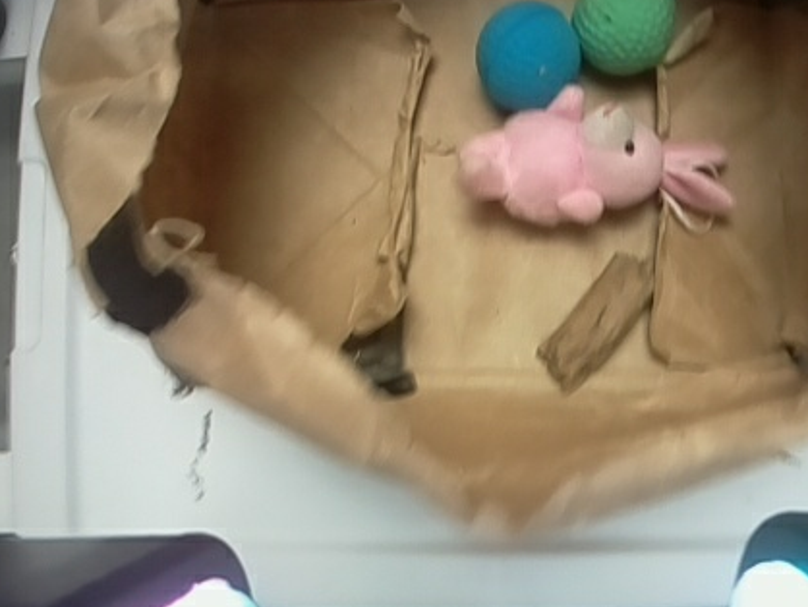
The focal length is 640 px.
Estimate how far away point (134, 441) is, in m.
0.261
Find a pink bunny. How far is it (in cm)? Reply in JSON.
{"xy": [557, 167], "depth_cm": 23.3}
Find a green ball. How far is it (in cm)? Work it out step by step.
Pixel: (627, 4)
Endpoints: (573, 19), (673, 19)
Apparent size = 673 - 573 = 100 px
Actual size ≈ 3.7 cm
Distance from the camera = focal length · actual size / apparent size = 640 · 3.7 / 100 = 23.7 cm
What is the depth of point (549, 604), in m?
0.255
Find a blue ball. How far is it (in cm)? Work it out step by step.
Pixel: (528, 57)
Endpoints: (528, 2), (528, 109)
Apparent size = 109 - 2 = 107 px
Actual size ≈ 3.8 cm
Distance from the camera = focal length · actual size / apparent size = 640 · 3.8 / 107 = 22.7 cm
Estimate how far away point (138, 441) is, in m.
0.261
